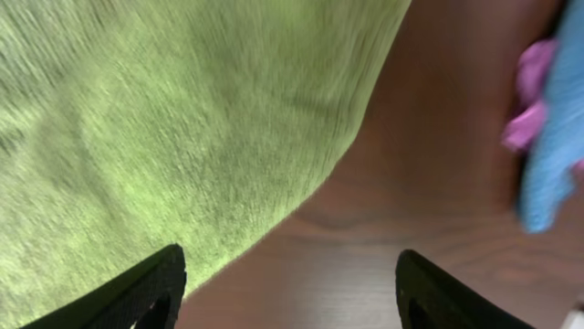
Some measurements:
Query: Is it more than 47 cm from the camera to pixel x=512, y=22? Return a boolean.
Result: false
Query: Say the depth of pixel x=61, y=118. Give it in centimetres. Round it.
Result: approximately 14 cm
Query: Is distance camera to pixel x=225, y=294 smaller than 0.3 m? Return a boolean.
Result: true
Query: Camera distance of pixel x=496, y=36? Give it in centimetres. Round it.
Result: approximately 24 cm
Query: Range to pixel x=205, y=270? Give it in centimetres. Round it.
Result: approximately 19 cm
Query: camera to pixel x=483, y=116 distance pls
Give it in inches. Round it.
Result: approximately 10 in
